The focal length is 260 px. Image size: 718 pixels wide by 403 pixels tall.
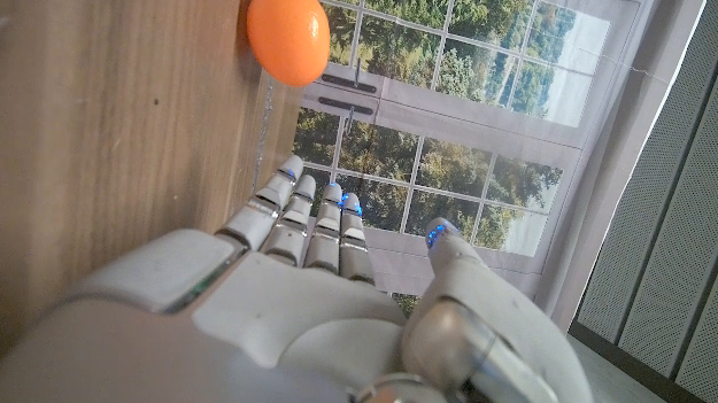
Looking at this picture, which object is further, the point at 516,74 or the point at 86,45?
the point at 516,74

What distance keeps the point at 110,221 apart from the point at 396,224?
593mm

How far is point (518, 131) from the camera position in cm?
66.5

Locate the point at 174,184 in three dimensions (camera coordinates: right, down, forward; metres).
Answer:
(-0.124, -0.011, 0.175)

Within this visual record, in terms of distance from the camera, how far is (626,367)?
113.3 centimetres

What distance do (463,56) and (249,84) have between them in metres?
0.547

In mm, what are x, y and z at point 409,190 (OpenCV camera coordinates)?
(131, -27, 664)

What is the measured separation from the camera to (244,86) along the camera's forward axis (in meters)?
0.260

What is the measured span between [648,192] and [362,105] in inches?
56.75

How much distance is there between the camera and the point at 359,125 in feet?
2.055

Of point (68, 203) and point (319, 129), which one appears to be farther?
point (319, 129)

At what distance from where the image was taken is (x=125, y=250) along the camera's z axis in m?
0.142

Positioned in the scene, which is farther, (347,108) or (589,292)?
(589,292)

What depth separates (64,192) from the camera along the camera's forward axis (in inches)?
4.07

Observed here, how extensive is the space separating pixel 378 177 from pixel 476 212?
11.22 inches

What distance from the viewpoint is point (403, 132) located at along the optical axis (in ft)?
2.098

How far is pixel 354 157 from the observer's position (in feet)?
2.092
